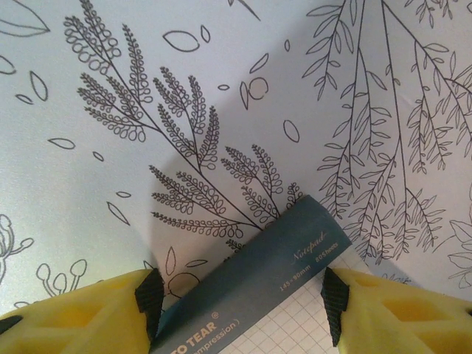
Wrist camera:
State the gripper-frame displacement from the fingertips to the teal binding strip at (258, 269). (in m)
right 0.004 m; up 0.009 m; back 0.003 m
